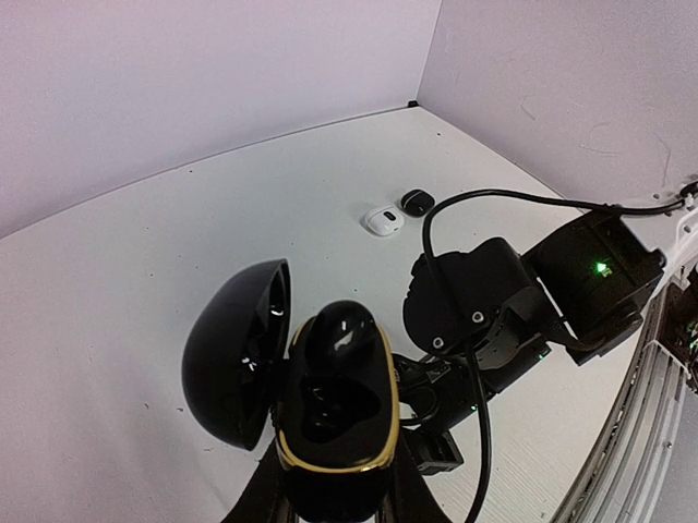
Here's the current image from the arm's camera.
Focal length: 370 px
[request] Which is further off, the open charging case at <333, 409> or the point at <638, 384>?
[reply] The point at <638, 384>
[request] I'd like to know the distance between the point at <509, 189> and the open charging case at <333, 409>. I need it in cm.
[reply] 70.9 centimeters
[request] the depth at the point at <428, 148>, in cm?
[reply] 73.2 centimeters
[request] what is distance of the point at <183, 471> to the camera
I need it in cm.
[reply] 26.8 centimeters
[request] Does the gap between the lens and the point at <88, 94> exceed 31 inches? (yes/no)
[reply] No
